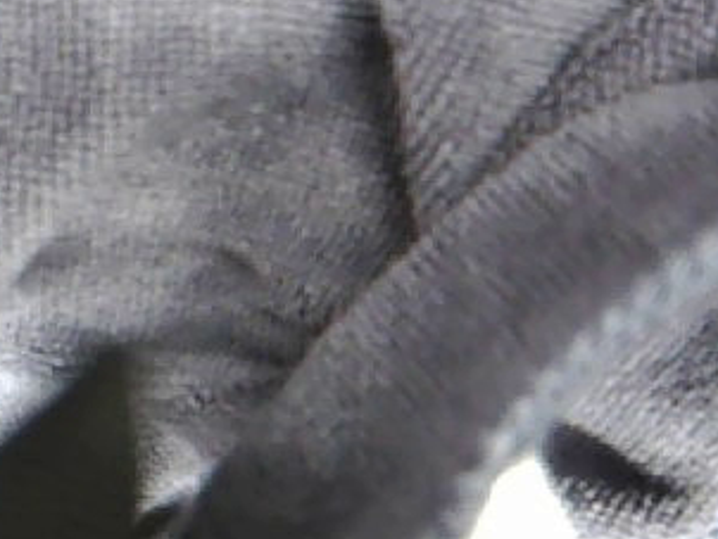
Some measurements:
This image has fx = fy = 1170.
The real-world distance between the surface at (262, 148) and the surface at (707, 260) is approximately 7 centimetres.
Of the surface at (362, 464) and the surface at (215, 366), the one nearer the lens is the surface at (362, 464).
The surface at (574, 293) is at a depth of 8 centimetres.
From the camera's viewpoint, the farther of the surface at (685, 243) and the surface at (262, 148) is the surface at (262, 148).
The depth of the surface at (224, 316) is 14 centimetres.
Along the camera's viewing axis, the surface at (707, 260) is 8 centimetres out.
The surface at (362, 464) and the surface at (685, 243) sit about 3 centimetres from each other.
